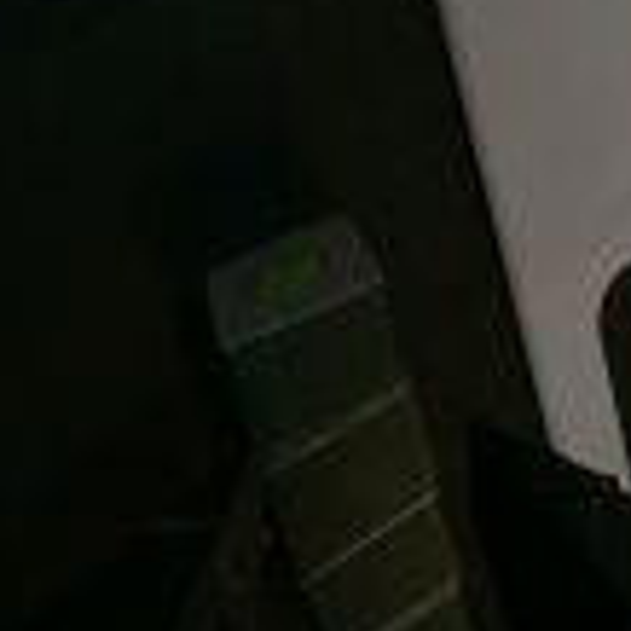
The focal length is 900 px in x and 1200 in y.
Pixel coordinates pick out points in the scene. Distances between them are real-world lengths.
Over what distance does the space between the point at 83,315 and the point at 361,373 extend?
0.222 feet

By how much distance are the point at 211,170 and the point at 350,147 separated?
3.3cm

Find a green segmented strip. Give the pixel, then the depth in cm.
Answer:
[350, 518], 20.0 cm

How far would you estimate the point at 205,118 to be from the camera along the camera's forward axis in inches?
8.06

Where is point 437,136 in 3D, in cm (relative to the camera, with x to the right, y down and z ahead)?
(2.9, -3.3, 21.9)

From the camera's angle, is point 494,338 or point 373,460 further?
point 494,338

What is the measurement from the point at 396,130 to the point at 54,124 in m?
0.078

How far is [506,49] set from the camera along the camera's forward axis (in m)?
0.215

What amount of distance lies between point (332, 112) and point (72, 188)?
61 mm

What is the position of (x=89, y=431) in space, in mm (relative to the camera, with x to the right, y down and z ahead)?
(-55, 21, 219)

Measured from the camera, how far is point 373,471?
19.8 cm

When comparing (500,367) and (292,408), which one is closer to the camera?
(292,408)

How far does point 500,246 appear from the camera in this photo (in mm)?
230

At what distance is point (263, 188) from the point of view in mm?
212

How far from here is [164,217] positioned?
0.686 feet

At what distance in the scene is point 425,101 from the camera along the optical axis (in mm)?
216

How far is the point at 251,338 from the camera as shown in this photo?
0.606 feet
